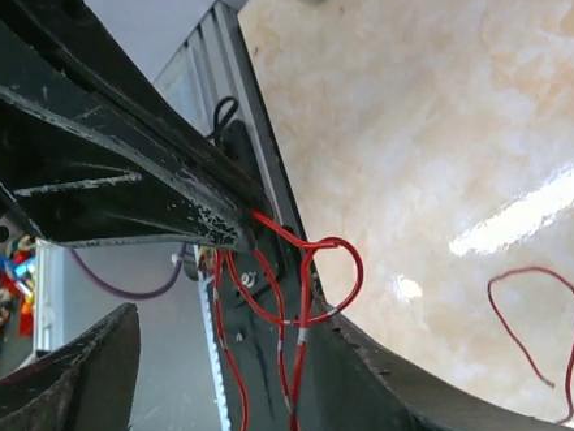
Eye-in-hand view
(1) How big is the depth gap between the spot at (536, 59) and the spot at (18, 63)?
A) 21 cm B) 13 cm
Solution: A
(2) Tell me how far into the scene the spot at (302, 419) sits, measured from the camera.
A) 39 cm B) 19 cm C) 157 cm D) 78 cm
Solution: A
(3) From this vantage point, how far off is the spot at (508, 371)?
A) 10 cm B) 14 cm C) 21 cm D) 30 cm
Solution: D
